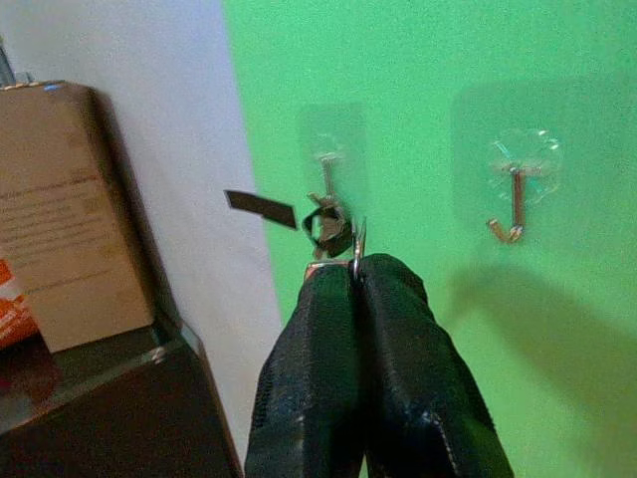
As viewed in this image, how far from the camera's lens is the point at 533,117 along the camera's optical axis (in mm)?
118

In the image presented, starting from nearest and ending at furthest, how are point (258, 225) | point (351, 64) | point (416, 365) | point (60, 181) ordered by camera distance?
point (416, 365), point (351, 64), point (258, 225), point (60, 181)

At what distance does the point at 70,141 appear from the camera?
56.5 cm

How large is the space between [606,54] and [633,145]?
2.4 centimetres

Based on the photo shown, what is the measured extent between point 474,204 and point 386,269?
0.069m

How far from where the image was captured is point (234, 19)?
0.237 metres

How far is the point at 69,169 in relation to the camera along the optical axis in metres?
0.574

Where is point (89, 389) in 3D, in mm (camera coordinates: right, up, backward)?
(-321, -217, -562)

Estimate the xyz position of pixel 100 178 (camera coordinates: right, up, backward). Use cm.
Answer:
(-32.0, 8.2, -58.8)

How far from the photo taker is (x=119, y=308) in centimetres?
64.7

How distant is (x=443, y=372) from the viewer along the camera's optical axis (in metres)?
0.062

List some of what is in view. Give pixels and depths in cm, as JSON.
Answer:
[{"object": "empty hook", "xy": [517, 205], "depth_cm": 13.0}]

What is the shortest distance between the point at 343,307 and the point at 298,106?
15.9 centimetres

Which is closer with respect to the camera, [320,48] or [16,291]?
[320,48]

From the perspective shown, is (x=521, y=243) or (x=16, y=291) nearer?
(x=521, y=243)

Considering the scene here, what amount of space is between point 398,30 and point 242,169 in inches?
6.94

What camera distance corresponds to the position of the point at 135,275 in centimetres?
64.2

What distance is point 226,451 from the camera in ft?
2.354
